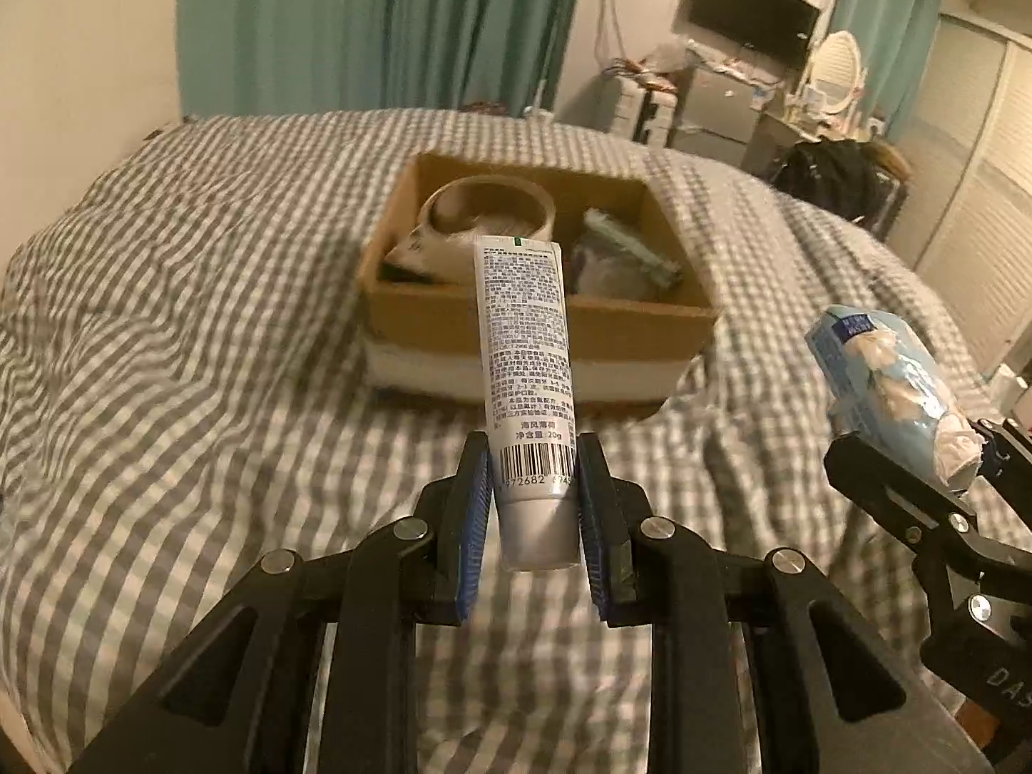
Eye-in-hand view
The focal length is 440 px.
The width across the white tube works out to 2 centimetres.
The distance of the cardboard box at column 632, row 350 from the tape roll at column 493, row 205 is about 13 centimetres.
The z-distance from the camera to the grey-and-white checked bedcover is 22 centimetres.
Between the cardboard box and the white tube, the nearer to the camera turns out to be the white tube.
The tape roll lies at roughly 28 centimetres from the camera.
